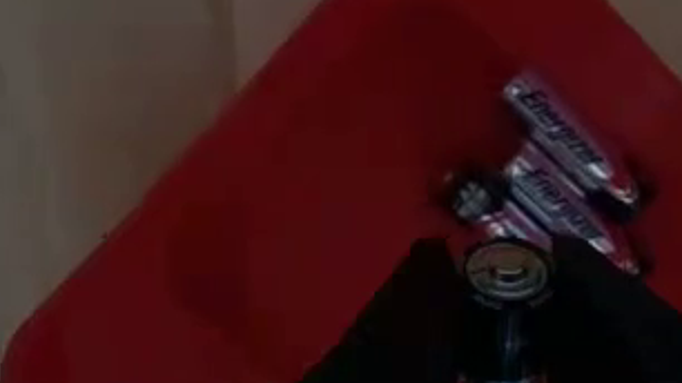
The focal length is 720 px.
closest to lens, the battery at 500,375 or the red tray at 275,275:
battery
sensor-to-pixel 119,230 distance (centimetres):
19
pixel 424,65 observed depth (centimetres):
18
